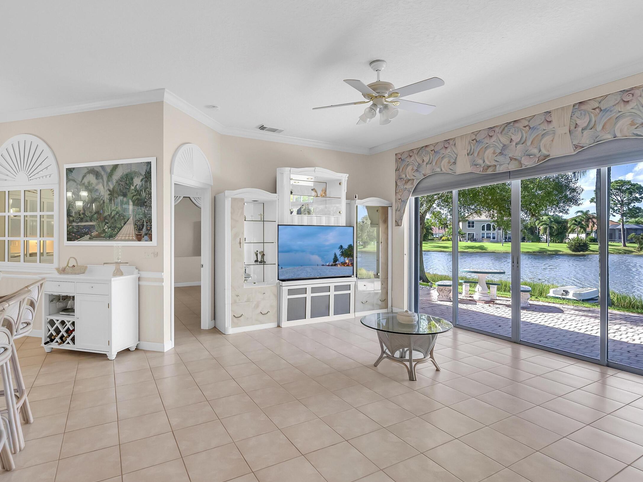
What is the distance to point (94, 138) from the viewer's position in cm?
419

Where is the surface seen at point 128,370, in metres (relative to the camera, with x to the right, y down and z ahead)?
(-1.99, 1.33, 3.53)

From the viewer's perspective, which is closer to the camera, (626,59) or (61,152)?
(626,59)

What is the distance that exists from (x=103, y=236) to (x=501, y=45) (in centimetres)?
463

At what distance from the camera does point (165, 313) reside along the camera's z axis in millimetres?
4134

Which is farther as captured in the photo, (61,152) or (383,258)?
(383,258)

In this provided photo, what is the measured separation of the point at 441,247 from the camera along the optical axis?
5822 mm

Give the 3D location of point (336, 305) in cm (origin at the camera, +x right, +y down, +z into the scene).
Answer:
(20, 103, 580)

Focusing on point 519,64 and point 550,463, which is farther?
point 519,64

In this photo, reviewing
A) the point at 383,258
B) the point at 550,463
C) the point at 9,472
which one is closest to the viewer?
the point at 9,472

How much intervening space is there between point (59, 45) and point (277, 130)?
3.06m

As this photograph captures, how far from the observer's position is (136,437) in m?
2.40

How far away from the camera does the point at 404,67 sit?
354cm

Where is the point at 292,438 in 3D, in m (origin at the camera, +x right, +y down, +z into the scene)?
(-0.21, 1.37, 2.49)

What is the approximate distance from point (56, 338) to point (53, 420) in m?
1.76

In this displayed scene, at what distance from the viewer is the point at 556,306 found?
459 cm

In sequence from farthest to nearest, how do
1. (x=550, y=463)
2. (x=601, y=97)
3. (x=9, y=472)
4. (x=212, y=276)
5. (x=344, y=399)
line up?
(x=212, y=276) → (x=601, y=97) → (x=344, y=399) → (x=550, y=463) → (x=9, y=472)

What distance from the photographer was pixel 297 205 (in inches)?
222

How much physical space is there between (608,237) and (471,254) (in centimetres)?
160

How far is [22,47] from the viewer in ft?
9.41

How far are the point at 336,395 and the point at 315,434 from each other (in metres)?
0.63

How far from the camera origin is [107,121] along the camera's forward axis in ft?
13.6

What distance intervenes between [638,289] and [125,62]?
18.4 feet
